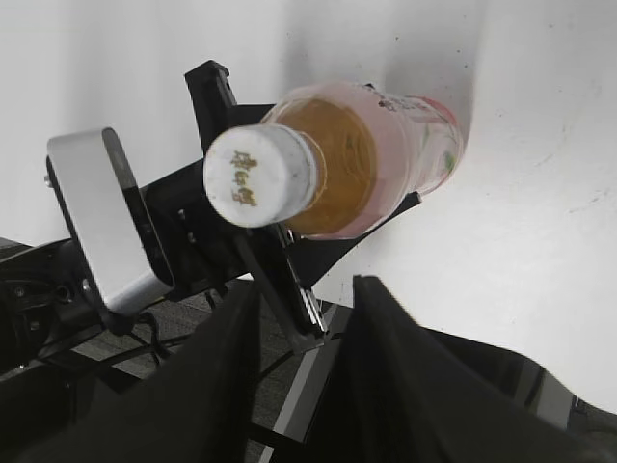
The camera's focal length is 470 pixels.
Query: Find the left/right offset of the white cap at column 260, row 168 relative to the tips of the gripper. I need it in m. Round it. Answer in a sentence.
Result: The left-right offset of the white cap at column 260, row 168 with respect to the end effector is 0.01 m left.
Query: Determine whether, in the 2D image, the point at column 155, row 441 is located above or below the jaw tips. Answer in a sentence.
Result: The point at column 155, row 441 appears below the jaw tips in the 2D image.
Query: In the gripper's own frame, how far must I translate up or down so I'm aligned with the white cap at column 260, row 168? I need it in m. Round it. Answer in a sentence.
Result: In the tool frame, the vertical correction needed to align with the white cap at column 260, row 168 is 0.03 m up.
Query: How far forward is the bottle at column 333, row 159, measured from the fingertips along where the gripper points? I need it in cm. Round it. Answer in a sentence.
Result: Ignoring sideways offset, the bottle at column 333, row 159 is ahead of the fingertips along the gripper's pointing direction by 4 cm.
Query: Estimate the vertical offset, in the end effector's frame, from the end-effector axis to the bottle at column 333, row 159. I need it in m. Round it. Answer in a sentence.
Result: The gripper's vertical error to the bottle at column 333, row 159, expressed in its own frame, is 0.03 m up.
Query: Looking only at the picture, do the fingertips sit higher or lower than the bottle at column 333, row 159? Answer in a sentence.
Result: The fingertips are lower in the picture.
